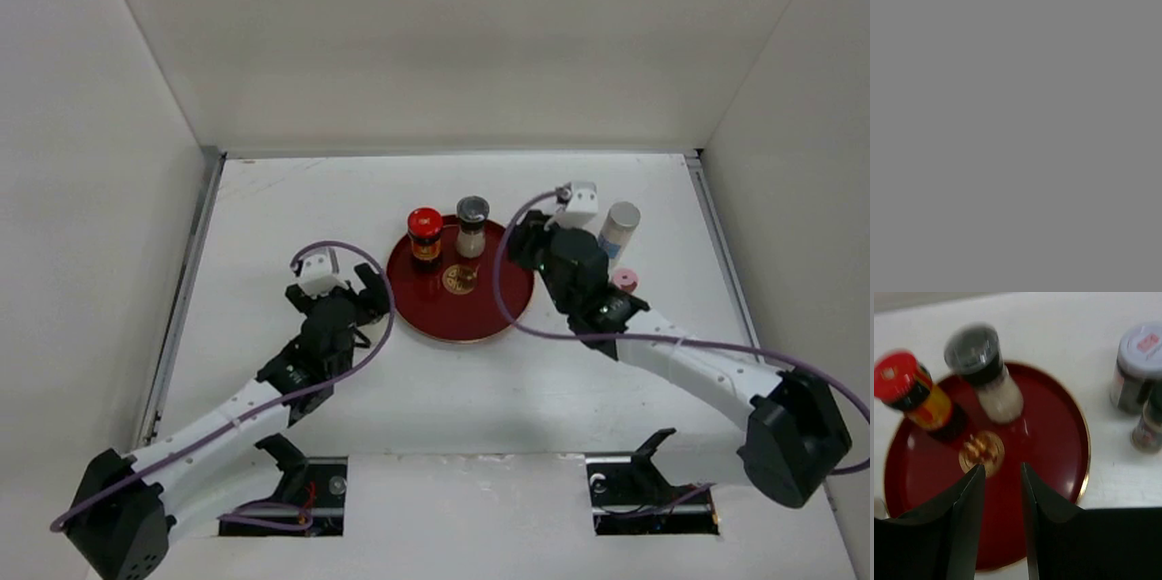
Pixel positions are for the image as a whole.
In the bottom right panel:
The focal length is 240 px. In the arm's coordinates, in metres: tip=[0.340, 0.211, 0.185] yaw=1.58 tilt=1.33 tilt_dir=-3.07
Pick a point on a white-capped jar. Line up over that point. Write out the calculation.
White-capped jar: pixel (1150, 352)
Where the gripper would land: (1044, 509)
Offset right in the image ≈ 0.132 m
Offset up in the image ≈ 0.130 m
Image right, in the arm's axes = (cos(yaw), sin(yaw)) = (cos(1.58), sin(1.58)) = (-0.009, 1.000)
Image up, in the arm's axes = (-sin(yaw), cos(yaw)) = (-1.000, -0.009)
Move = offset right × image right + offset up × image up = 0.132 × (-0.009, 1.000) + 0.130 × (-1.000, -0.009) = (-0.131, 0.131) m
Target = tip + move = (0.340, 0.211) + (-0.131, 0.131) = (0.209, 0.342) m
Length of the move = √((-0.131)² + 0.131²) = 0.185 m
Lined up before moving (within 0.02 m)? 0.185 ≥ 0.02, so no
